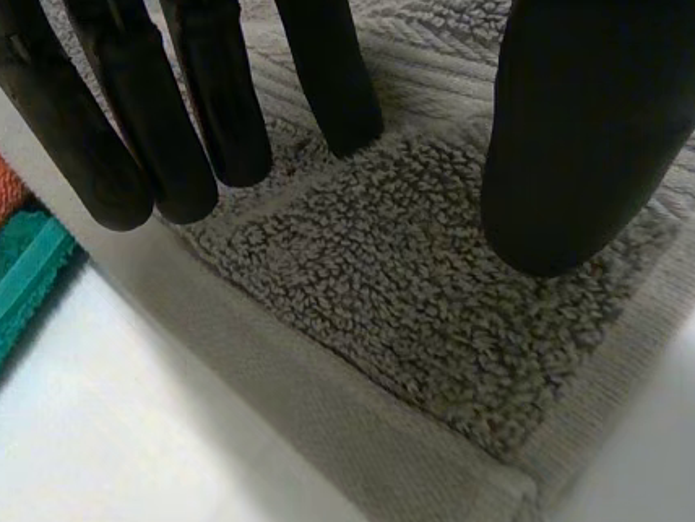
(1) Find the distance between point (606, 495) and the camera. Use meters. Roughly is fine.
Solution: 0.13 meters.
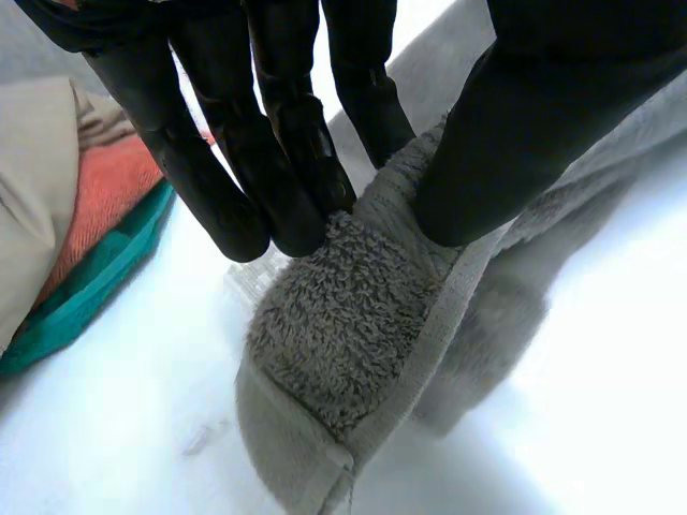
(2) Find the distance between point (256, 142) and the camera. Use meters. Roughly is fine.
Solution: 0.11 meters.
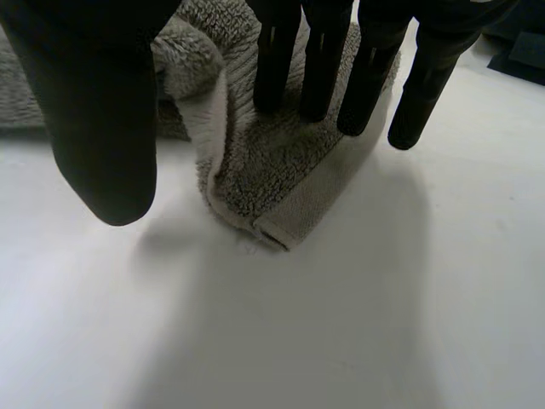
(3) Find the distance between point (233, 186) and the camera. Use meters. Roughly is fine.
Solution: 0.14 meters.
